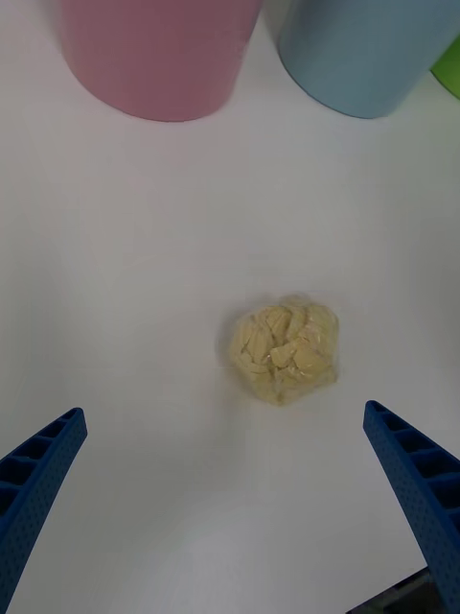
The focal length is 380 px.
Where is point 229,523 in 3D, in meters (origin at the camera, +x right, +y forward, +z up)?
(0.001, 0.222, -0.127)

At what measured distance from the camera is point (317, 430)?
25.5 centimetres

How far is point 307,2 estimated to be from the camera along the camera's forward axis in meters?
0.33

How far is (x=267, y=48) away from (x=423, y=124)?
0.19 meters

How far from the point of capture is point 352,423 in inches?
10.35

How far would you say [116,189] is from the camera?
11.25 inches

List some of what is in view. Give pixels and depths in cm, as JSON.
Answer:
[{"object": "pink bin", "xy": [158, 53], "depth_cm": 26.1}, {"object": "trash", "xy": [285, 354], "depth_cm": 20.8}]

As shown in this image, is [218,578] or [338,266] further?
[338,266]

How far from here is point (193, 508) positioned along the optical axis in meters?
0.22

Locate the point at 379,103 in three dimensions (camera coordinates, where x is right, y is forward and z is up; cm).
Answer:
(14.9, 36.8, 20.3)

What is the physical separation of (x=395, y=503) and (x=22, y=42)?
0.46 metres

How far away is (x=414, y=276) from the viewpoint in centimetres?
32.6

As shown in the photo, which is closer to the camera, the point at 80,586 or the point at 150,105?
the point at 80,586

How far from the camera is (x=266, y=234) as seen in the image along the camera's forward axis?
0.998 ft

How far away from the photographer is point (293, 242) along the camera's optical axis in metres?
0.31

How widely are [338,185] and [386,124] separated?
4.57 inches

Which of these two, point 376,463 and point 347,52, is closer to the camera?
point 376,463

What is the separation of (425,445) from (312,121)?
34.1 centimetres
